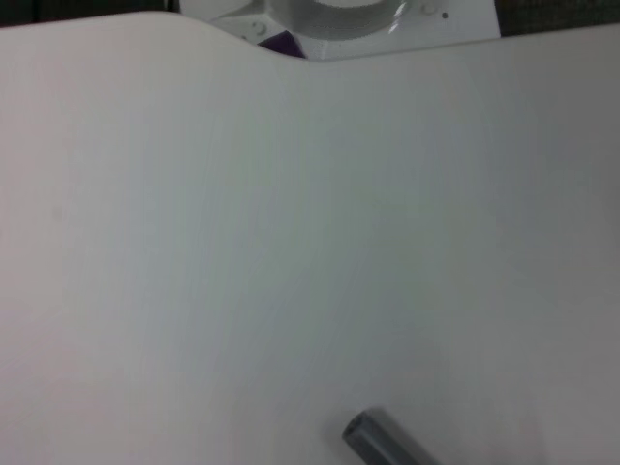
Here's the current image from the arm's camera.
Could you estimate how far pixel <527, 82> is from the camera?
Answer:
213 millimeters.
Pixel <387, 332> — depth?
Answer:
201 millimeters.
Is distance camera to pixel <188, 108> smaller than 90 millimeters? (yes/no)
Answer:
No.
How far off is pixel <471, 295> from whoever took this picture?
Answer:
205 millimeters.
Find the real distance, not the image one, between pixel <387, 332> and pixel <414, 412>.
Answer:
28 millimeters.
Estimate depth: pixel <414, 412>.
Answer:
200 millimeters.
